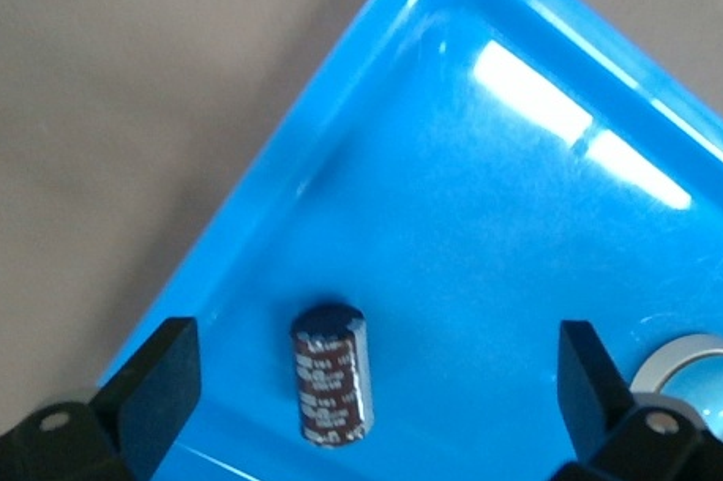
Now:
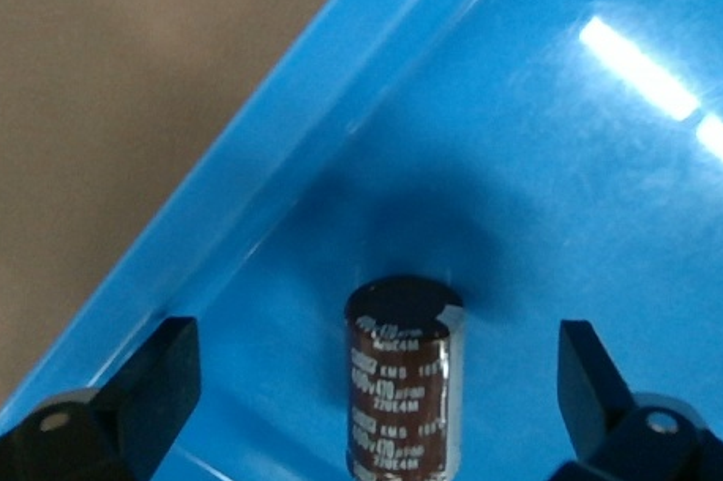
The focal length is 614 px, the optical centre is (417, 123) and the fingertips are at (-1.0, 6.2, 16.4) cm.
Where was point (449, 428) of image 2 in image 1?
[362, 396]
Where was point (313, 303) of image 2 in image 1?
[270, 330]
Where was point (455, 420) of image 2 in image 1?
[366, 391]
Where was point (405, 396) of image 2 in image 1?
[331, 379]
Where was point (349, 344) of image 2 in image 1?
[294, 351]
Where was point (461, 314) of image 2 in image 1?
[361, 323]
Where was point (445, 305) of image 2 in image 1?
[351, 318]
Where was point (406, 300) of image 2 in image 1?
[326, 318]
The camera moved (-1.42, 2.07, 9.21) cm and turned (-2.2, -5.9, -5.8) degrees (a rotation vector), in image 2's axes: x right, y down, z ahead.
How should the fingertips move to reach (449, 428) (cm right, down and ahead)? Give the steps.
Same point in image 1: (362, 396)
Lens distortion: small
Corrected for the turn = (362, 396) rotated by (2.2, 5.9, 5.8) degrees = (400, 363)
Shift in y = 363 - 428 = -65 px
Pixels from centre = 363 - 123 = 240 px
Depth = (focal length * move down - pixels from centre * move ahead) / shift = (614 * 2.07 - 240 * 9.21) / (-65) = (1270.98 - 2210.4) / (-65) = -939.42 / (-65) = 14.5 cm
Right of the camera = (x - centre x) * depth / focal length = (449 - 417) * 14.5 / 614 = 0.8 cm
Down from the camera = (y - centre y) * depth / focal length = (428 - 123) * 14.5 / 614 = 7.2 cm
Offset = (right, down, depth) - fingertips = (0.8, 7.2, 14.5) - (-1.0, 6.2, 16.4) = (1.8, 1.0, -1.9) cm
Between the fingers? yes
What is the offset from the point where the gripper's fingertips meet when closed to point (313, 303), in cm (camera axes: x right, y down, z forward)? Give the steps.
Same point in image 1: (270, 330)
Lens distortion: small, but the shift is too small to rely on once the turn is undone
Estimated depth ~ 16.5 cm
Right of the camera = (x - centre x) * depth / focal length = (313 - 417) * 16.5 / 614 = -2.8 cm
Down from the camera = (y - centre y) * depth / focal length = (303 - 123) * 16.5 / 614 = 4.8 cm
Offset = (right, down, depth) - fingertips = (-2.8, 4.8, 16.5) - (-1.0, 6.2, 16.4) = (-1.8, -1.4, 0.1) cm
Between the fingers? maybe
